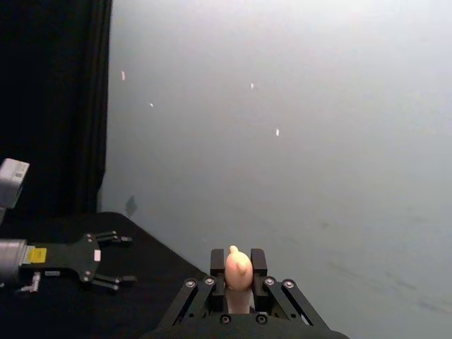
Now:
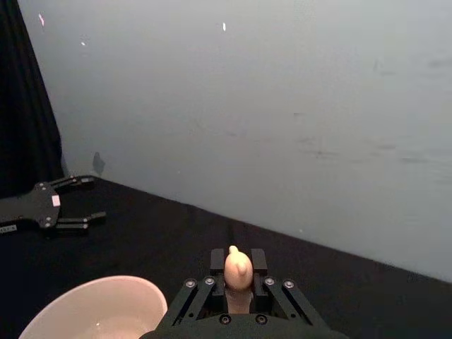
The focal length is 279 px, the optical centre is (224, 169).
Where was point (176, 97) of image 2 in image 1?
[219, 174]
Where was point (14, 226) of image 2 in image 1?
[58, 272]
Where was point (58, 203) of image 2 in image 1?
[98, 259]
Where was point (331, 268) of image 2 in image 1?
out of view
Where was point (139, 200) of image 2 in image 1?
[160, 254]
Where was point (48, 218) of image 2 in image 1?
[87, 272]
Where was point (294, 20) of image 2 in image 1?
[340, 148]
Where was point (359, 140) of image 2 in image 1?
[381, 269]
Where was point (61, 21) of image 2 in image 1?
[138, 81]
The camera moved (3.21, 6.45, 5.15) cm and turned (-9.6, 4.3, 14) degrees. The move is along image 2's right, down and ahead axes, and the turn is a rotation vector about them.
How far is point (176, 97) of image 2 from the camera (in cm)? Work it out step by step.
In image 1: (219, 174)
Lens distortion: small
With the camera's turn undone = (219, 174) rotated by (9.6, -4.3, -14) degrees = (194, 131)
Shift in y = 131 - 97 = 34 px
Pixels from centre = 131 - 169 = -38 px
Depth = (focal length * move down - pixels from centre * move ahead) / shift = (279 * 6.45 - (-38) * 5.15) / 34 = (1799.55 - (-195.7)) / 34 = 1995.25 / 34 = 58.7 cm
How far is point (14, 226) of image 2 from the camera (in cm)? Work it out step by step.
In image 1: (58, 272)
Lens distortion: small
With the camera's turn undone = (58, 272) rotated by (9.6, -4.3, -14) degrees = (64, 264)
Shift in x = 64 - 14 = 50 px
Pixels from centre = 64 - 224 = -160 px
Depth = (focal length * move right - pixels from centre * move ahead) / shift = (279 * 3.21 - (-160) * 5.15) / 50 = (895.59 - (-824)) / 50 = 1719.59 / 50 = 34.4 cm
